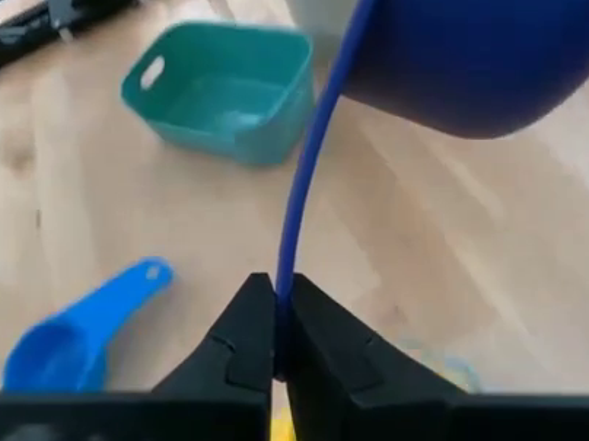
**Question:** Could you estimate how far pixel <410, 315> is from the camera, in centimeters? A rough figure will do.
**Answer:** 27 centimeters

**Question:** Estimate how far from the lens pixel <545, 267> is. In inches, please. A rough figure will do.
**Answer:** 11 inches

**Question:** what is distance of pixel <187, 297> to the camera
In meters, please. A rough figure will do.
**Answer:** 0.33 meters

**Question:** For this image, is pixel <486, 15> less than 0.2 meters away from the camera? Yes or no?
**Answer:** yes

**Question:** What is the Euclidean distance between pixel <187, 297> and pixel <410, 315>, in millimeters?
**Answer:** 153 millimeters

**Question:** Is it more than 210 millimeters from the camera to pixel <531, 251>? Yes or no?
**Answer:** yes

